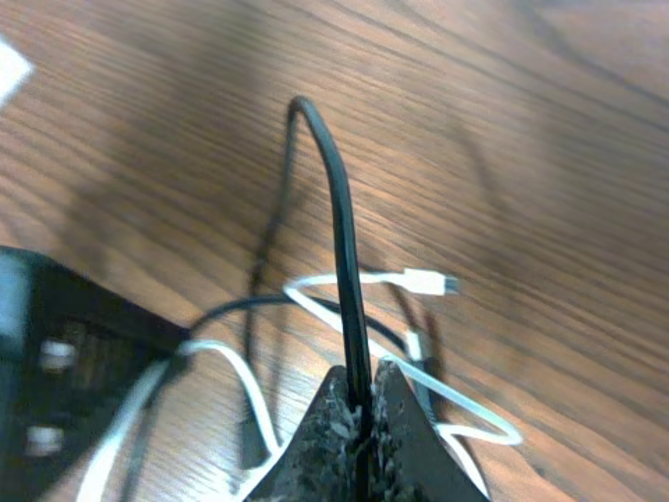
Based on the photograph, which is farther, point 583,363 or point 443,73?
point 443,73

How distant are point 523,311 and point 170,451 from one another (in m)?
0.18

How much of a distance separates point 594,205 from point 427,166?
8.7 cm

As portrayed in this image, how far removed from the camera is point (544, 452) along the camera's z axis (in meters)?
0.20

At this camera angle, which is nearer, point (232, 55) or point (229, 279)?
point (229, 279)

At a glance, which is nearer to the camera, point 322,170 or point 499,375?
point 499,375

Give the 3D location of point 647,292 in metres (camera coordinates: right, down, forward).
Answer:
(0.151, 0.020, 0.210)

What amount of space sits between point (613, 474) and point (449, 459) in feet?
0.61

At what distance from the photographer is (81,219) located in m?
0.26

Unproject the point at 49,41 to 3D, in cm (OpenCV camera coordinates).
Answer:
(-18.2, -13.5, 29.4)

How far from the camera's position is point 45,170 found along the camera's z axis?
271 mm

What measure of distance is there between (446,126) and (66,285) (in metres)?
0.20

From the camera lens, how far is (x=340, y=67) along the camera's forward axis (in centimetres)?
26.2

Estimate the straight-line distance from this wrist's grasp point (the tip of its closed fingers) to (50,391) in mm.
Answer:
73

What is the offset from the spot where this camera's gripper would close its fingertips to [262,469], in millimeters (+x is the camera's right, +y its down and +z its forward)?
(-37, 68, 119)

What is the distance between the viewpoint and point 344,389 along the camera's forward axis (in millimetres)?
89

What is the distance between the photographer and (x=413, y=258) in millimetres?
229

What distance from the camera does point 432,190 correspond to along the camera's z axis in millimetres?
237

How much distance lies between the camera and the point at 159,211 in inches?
10.02

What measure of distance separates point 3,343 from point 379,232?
167 mm

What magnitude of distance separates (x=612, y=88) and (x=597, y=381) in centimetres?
15.5

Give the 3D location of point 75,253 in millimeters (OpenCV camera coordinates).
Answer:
(-143, 1, 255)

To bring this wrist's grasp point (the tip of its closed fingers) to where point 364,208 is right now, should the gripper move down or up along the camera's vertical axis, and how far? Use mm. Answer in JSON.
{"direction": "up", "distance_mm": 57}

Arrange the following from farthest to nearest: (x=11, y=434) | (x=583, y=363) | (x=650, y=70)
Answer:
1. (x=650, y=70)
2. (x=583, y=363)
3. (x=11, y=434)

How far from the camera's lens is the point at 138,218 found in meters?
0.26

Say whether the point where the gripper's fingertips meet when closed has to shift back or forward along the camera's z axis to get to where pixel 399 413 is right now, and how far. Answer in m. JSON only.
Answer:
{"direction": "back", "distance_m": 0.022}

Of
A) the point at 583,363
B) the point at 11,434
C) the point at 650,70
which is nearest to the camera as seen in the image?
the point at 11,434
